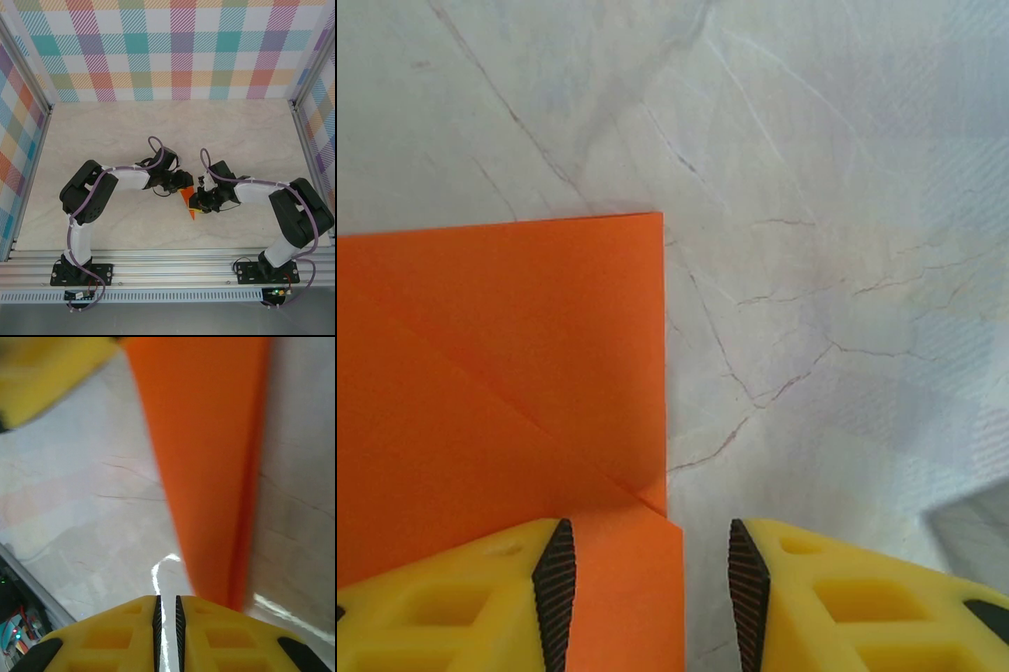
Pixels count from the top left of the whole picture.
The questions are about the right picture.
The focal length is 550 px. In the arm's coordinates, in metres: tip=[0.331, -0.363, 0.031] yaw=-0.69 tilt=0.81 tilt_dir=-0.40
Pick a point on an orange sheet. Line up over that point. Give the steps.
Orange sheet: pixel (459, 392)
Going straight down, the gripper lands at: (607, 520)
Gap right in the image ≈ -0.025 m
Gap up in the image ≈ 0.031 m
Image right, in the arm's axes = (cos(yaw), sin(yaw)) = (cos(-0.69), sin(-0.69)) = (0.771, -0.637)
Image up, in the arm's axes = (-sin(yaw), cos(yaw)) = (0.637, 0.771)
Move = gap right × image right + gap up × image up = -0.025 × (0.771, -0.637) + 0.031 × (0.637, 0.771) = (0.000, 0.040) m
Target = tip + move = (0.331, -0.363) + (0.000, 0.040) = (0.331, -0.323) m
Distance to move = √(0.000² + 0.040²) = 0.040 m
Lined up already (within 0.02 m)? 0.040 ≥ 0.02, so no
